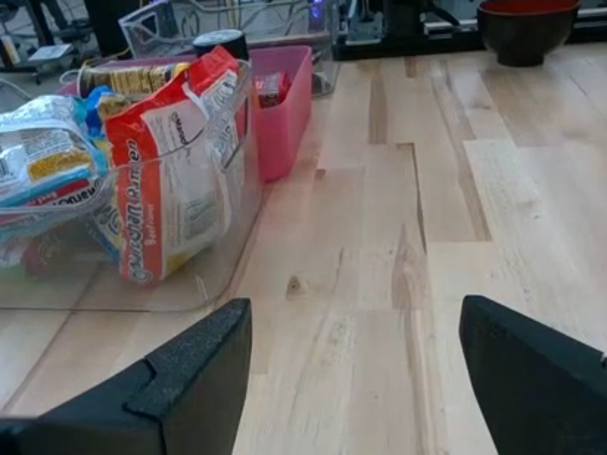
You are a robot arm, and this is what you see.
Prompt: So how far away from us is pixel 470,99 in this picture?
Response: About 51 cm from the camera.

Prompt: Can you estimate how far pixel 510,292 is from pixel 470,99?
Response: Somewhere around 31 cm.

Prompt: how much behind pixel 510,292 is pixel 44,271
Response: Around 5 cm deeper.

